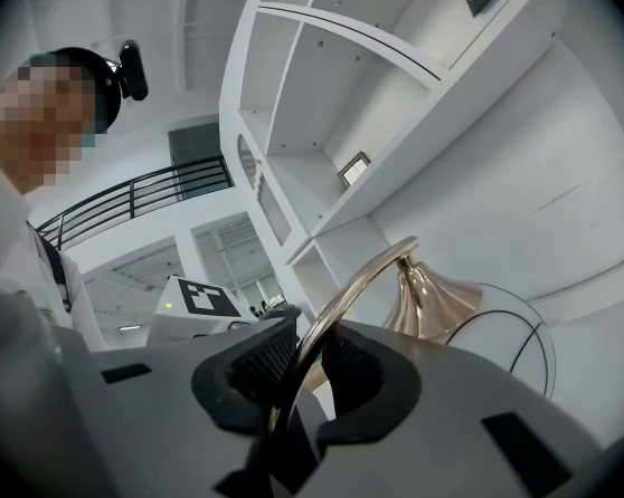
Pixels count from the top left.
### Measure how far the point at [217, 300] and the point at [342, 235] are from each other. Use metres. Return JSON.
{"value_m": 0.399}

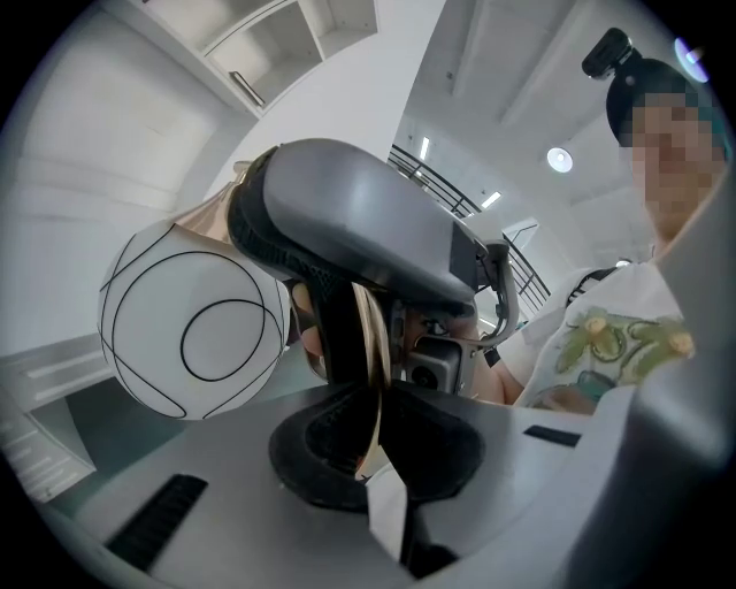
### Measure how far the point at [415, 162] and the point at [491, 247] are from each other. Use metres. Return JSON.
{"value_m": 4.965}

